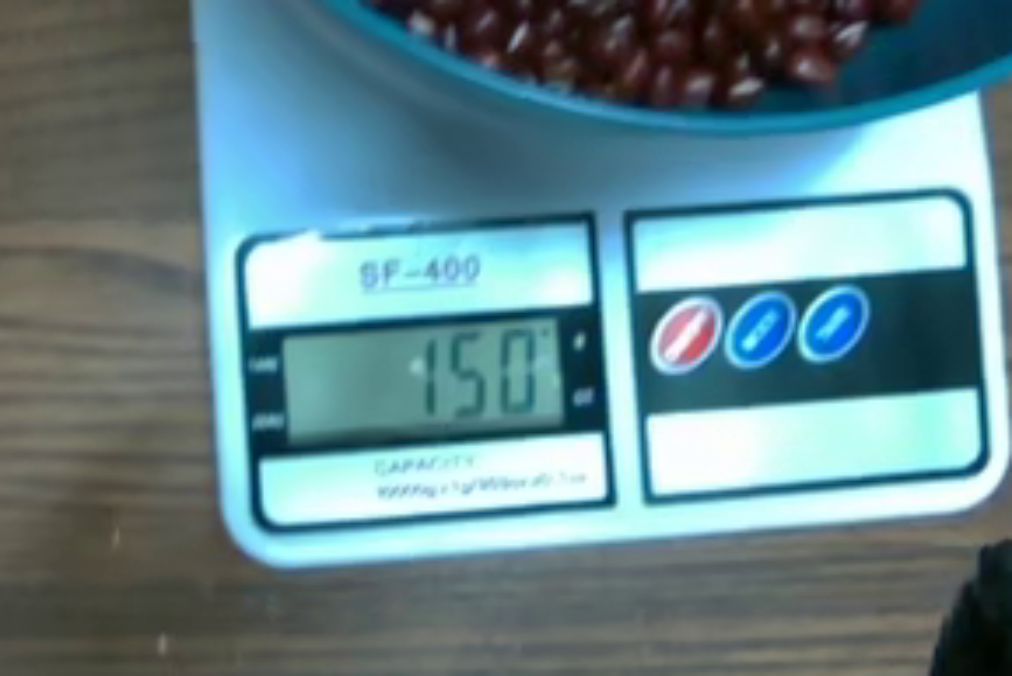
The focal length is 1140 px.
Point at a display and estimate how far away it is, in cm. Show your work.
Location: (432, 380)
Opposite edges: (289, 391), (558, 372)
Apparent size = sqrt((558 - 289)^2 + (391 - 372)^2) = 270 px
Physical size ≈ 5.1 cm
Depth = focal length * physical size / apparent size = 1140 * 5.1 / 270 = 21.5 cm
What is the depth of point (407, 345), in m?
0.214
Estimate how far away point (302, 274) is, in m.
0.214
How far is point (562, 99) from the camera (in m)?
0.137
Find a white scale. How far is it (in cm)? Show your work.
Location: (579, 334)
Opposite edges: (207, 233), (990, 184)
Apparent size = sqrt((990 - 207)^2 + (233 - 184)^2) = 785 px
Physical size ≈ 15.1 cm
Depth = focal length * physical size / apparent size = 1140 * 15.1 / 785 = 21.9 cm
